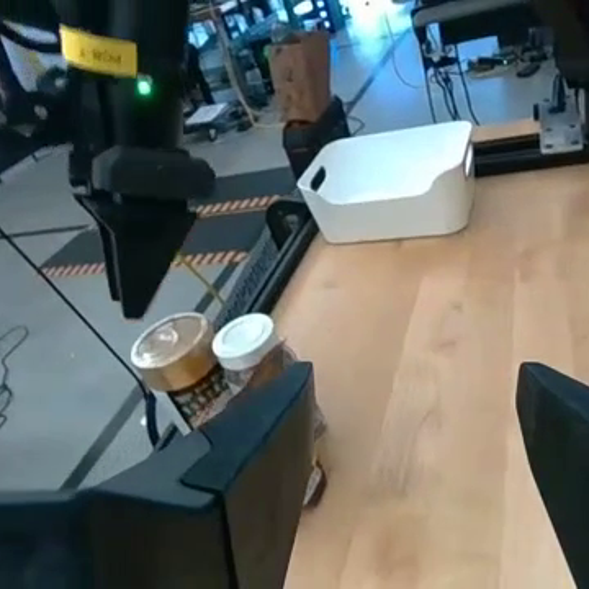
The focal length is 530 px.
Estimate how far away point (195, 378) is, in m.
0.367
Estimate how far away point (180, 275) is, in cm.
255.6
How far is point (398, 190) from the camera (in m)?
0.693
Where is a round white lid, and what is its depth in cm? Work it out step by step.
Pixel: (247, 337)
Edge pixels: (217, 356), (273, 328)
Size in the image = √((273 - 217)² + (356 - 328)²) = 63 px
Actual size ≈ 4.1 cm
Depth = focal length × actual size / size in the image = 530 × 4.1 / 63 = 34.5 cm
